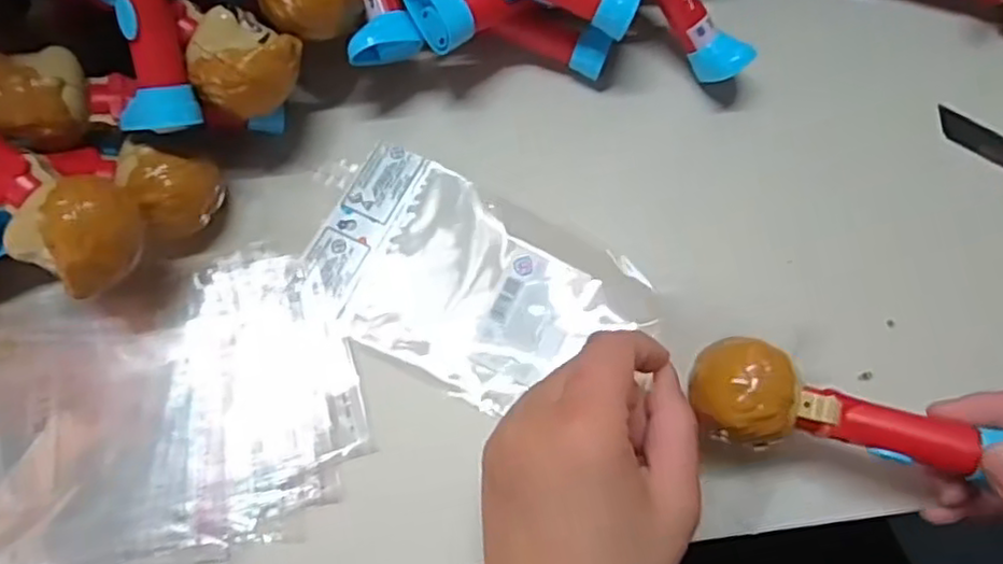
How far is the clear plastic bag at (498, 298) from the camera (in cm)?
33.9
